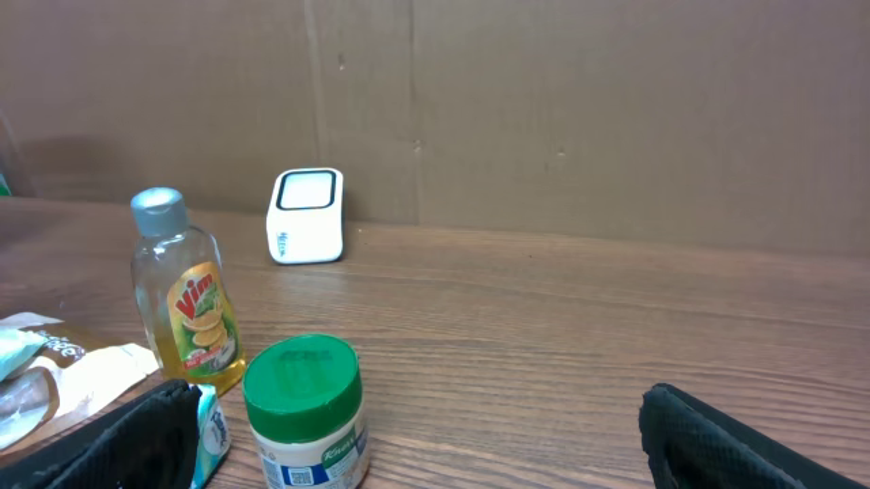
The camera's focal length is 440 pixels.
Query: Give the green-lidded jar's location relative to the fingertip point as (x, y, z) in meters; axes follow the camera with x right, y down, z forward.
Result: (-0.071, 0.043, 0.153)
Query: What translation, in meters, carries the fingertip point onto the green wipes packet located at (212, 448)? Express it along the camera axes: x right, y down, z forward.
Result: (-0.140, 0.098, 0.186)
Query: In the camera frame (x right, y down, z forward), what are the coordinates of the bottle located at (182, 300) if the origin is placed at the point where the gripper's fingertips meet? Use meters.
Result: (-0.173, 0.006, 0.211)
